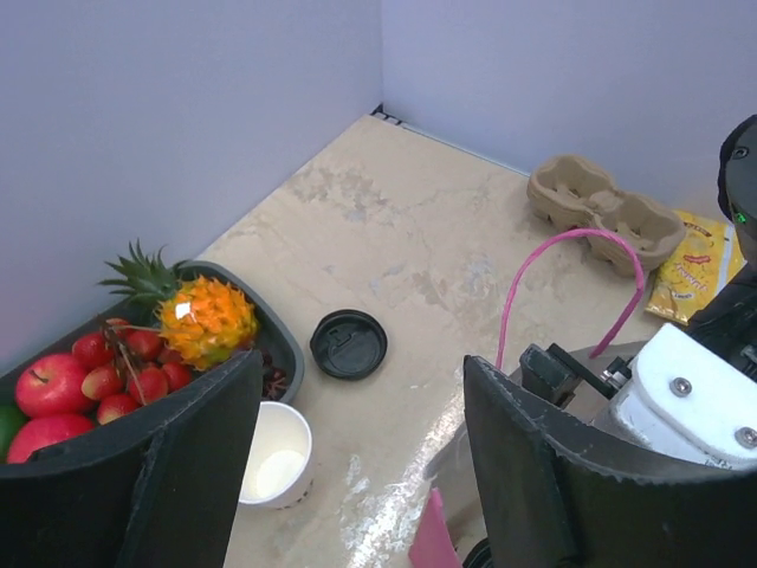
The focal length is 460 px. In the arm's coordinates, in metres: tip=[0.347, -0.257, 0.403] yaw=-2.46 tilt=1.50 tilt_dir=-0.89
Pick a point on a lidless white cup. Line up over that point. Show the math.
Lidless white cup: pixel (264, 488)
Where the gripper would land: (393, 550)
Offset right in the image: about -0.118 m
Offset up in the image: about 0.044 m
Image right, in the arm's axes = (cos(yaw), sin(yaw)) = (cos(-2.46), sin(-2.46)) = (-0.777, -0.630)
Image up, in the arm's axes = (-sin(yaw), cos(yaw)) = (0.630, -0.777)
Move = offset right * image right + offset up * image up = -0.118 * (-0.777, -0.630) + 0.044 * (0.630, -0.777) = (0.119, 0.040) m
Goal = tip + move = (0.347, -0.257) + (0.119, 0.040) = (0.466, -0.217) m
Distance to move = sqrt(0.119^2 + 0.040^2) = 0.126 m
Already lined up (within 0.02 m)? 0.126 >= 0.02, so no
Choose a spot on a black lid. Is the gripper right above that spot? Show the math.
Black lid: pixel (348, 343)
Where the gripper would land: (393, 550)
Offset right in the image: about -0.051 m
Offset up in the image: about 0.226 m
Image right, in the arm's axes = (cos(yaw), sin(yaw)) = (cos(-2.46), sin(-2.46)) = (-0.777, -0.630)
Image up, in the arm's axes = (-sin(yaw), cos(yaw)) = (0.630, -0.777)
Move = offset right * image right + offset up * image up = -0.051 * (-0.777, -0.630) + 0.226 * (0.630, -0.777) = (0.182, -0.143) m
Goal = tip + move = (0.347, -0.257) + (0.182, -0.143) = (0.529, -0.400) m
Distance to move = sqrt(0.182^2 + (-0.143)^2) = 0.231 m
Lined up (within 0.02 m)? 0.231 >= 0.02, so no
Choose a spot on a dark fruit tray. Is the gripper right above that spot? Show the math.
Dark fruit tray: pixel (275, 342)
Where the gripper would land: (393, 550)
Offset right in the image: about -0.140 m
Offset up in the image: about 0.223 m
Image right, in the arm's axes = (cos(yaw), sin(yaw)) = (cos(-2.46), sin(-2.46)) = (-0.777, -0.630)
Image up, in the arm's axes = (-sin(yaw), cos(yaw)) = (0.630, -0.777)
Move = offset right * image right + offset up * image up = -0.140 * (-0.777, -0.630) + 0.223 * (0.630, -0.777) = (0.249, -0.085) m
Goal = tip + move = (0.347, -0.257) + (0.249, -0.085) = (0.596, -0.342) m
Distance to move = sqrt(0.249^2 + (-0.085)^2) = 0.263 m
Lined up (within 0.02 m)? 0.263 >= 0.02, so no
